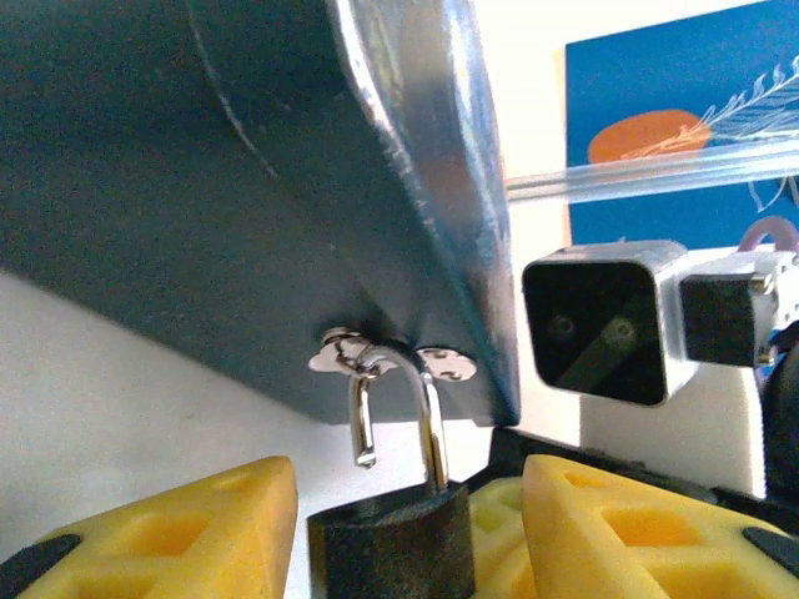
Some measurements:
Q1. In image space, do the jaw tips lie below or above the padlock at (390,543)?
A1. Above.

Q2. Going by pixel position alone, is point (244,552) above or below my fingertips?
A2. Below.

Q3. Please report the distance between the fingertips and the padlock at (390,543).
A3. 1.5cm.

